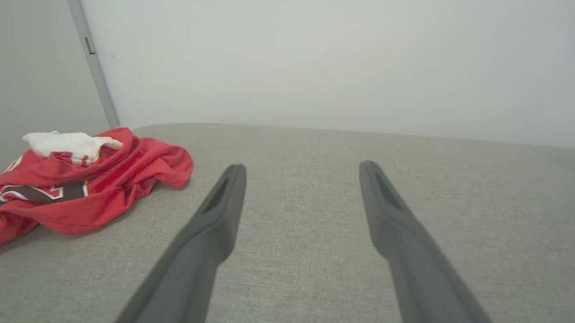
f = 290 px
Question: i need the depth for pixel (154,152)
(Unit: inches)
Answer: 13.5 inches.

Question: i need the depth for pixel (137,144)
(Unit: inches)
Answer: 14.0 inches.

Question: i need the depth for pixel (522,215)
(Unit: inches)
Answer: 10.7 inches.

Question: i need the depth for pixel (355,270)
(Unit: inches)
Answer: 9.2 inches.

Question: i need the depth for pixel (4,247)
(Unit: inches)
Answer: 11.1 inches.

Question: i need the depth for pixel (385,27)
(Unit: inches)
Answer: 21.1 inches.

